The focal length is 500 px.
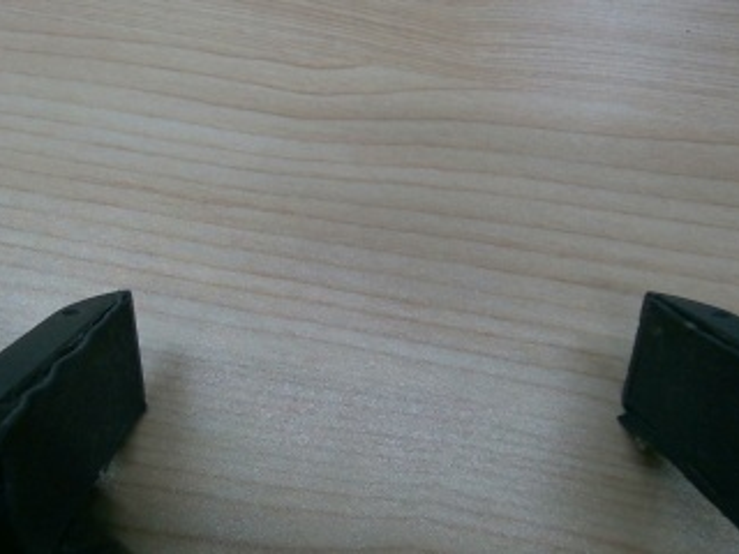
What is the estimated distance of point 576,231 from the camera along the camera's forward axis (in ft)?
0.376

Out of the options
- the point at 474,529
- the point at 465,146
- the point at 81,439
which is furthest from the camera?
the point at 465,146

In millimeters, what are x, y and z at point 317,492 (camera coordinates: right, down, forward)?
(-9, 38, 88)

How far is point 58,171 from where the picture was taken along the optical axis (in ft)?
0.380

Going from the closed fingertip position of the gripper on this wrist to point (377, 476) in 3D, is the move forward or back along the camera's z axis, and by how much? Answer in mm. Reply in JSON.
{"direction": "back", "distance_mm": 23}

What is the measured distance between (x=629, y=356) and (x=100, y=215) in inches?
4.60

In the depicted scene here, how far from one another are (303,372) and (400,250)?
3.4cm

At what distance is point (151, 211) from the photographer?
0.112 meters

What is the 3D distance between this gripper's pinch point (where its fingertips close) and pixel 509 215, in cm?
3.6

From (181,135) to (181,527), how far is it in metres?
0.089

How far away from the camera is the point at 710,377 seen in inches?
2.80

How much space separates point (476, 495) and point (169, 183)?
93mm

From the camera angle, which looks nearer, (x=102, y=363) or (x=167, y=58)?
(x=102, y=363)

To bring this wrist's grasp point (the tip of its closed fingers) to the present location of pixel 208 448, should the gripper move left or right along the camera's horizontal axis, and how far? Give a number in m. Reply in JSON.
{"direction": "left", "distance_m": 0.031}

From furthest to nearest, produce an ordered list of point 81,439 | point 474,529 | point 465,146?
point 465,146 → point 474,529 → point 81,439

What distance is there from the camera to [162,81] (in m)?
0.130

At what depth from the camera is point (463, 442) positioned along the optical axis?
3.66 inches

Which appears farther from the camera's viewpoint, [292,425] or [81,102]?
[81,102]

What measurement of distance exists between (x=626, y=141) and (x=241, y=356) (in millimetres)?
105

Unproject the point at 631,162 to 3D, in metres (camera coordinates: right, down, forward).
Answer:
(0.063, -0.028, 0.124)

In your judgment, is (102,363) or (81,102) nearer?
(102,363)

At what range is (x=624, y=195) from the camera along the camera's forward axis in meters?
0.120

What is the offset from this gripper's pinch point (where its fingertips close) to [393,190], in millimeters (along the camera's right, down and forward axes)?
(4, -27, 5)

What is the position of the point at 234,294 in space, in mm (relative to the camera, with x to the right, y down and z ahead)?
(-28, 4, 104)

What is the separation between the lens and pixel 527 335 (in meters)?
0.103

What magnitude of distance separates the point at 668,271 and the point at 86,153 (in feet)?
0.448

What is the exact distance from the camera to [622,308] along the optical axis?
0.107m
